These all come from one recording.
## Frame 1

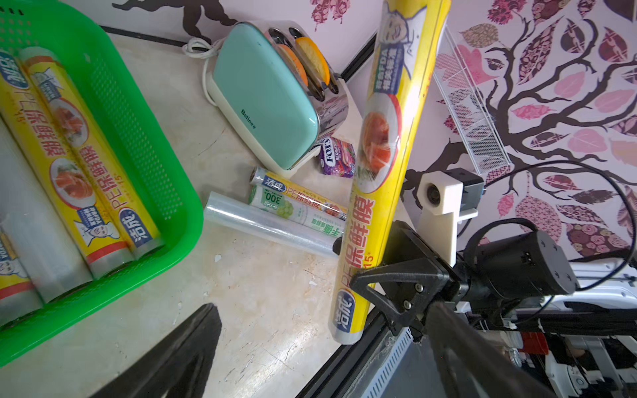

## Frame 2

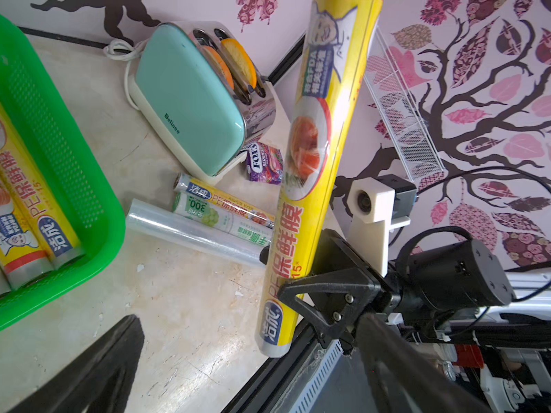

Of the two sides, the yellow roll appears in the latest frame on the left.
